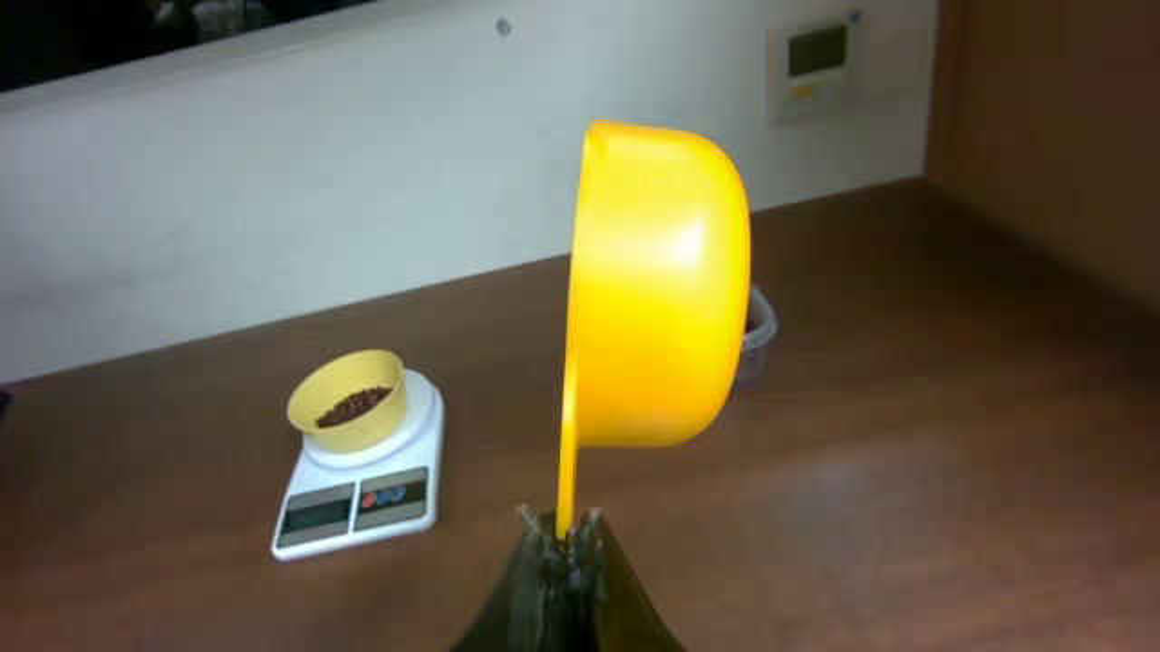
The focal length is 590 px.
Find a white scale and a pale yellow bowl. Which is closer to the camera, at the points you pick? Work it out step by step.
White scale: at (359, 498), depth ≈ 55.6 cm
Pale yellow bowl: at (365, 370), depth ≈ 64.6 cm
Depths: 55.6 < 64.6
Closer: white scale
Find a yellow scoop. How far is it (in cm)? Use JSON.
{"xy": [658, 296], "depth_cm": 9.5}
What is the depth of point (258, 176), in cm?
81.6
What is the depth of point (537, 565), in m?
0.072
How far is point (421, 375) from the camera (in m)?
0.668
